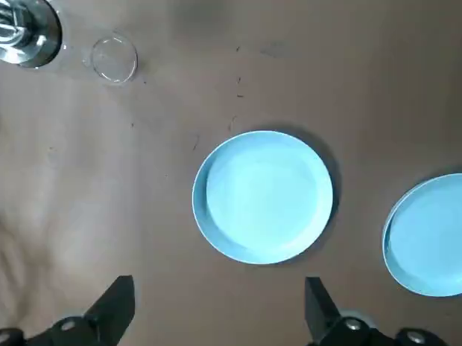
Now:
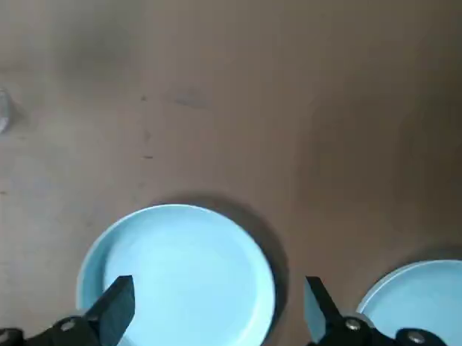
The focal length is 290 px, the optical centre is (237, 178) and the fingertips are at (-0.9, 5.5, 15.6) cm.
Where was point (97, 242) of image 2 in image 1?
[205, 160]
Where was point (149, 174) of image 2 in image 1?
[242, 109]
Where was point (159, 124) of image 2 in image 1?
[249, 70]
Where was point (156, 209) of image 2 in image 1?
[248, 134]
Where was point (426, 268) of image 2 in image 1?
[447, 180]
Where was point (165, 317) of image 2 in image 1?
[250, 214]
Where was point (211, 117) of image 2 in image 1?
[291, 64]
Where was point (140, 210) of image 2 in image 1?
[237, 136]
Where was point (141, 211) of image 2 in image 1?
[237, 136]
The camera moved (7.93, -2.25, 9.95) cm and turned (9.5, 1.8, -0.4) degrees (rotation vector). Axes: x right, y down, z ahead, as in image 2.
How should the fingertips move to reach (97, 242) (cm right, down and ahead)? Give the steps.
In image 1: (205, 160)
Lens distortion: small
Without the rotation = (205, 160) rotated by (-9.5, -1.8, 0.4) degrees = (196, 208)
Shift in x = 196 - 97 = 99 px
Pixels from centre = 196 - 237 = -41 px
Depth = (focal length × move right - pixels from centre × move ahead) / shift = (290 × 7.93 - (-41) × 9.95) / 99 = (2299.7 - (-407.95)) / 99 = 2707.65 / 99 = 27.4 cm
Right of the camera ≈ -13.4 cm
Down from the camera ≈ 6.1 cm
From the fingertips = (right, down, depth) - fingertips = (-13.4, 6.1, 27.4) - (-0.9, 5.5, 15.6) = (-12.5, 0.6, 11.8) cm
Would the fingertips close on that exact spot? no
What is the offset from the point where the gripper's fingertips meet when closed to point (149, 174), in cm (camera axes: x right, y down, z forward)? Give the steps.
In image 1: (242, 109)
Lens distortion: small
Without the rotation = (242, 109) rotated by (-9.5, -1.8, 0.4) degrees = (233, 158)
Shift in x = 233 - 149 = 84 px
Pixels from centre = 233 - 237 = -4 px
Depth = (focal length × move right - pixels from centre × move ahead) / shift = (290 × 7.93 - (-4) × 9.95) / 84 = (2299.7 - (-39.8)) / 84 = 2339.5 / 84 = 27.9 cm
Right of the camera = (x - centre x) × depth / focal length = (149 - 237) × 27.9 / 290 = -8.5 cm
Down from the camera = (y - centre y) × depth / focal length = (174 - 178) × 27.9 / 290 = -0.4 cm
From the fingertips = (right, down, depth) - fingertips = (-8.5, -0.4, 27.9) - (-0.9, 5.5, 15.6) = (-7.6, -5.9, 12.3) cm
Would the fingertips close on that exact spot? no
